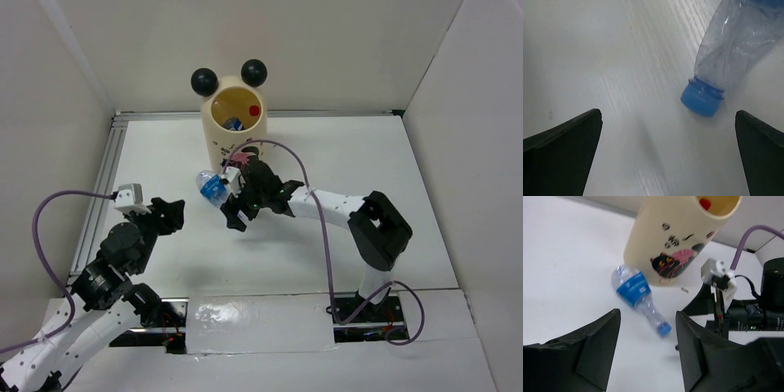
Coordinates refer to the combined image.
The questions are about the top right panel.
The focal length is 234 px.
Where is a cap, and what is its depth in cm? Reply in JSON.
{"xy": [702, 99], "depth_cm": 18.7}
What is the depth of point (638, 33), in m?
0.230
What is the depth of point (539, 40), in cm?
24.8
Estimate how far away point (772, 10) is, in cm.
17.9
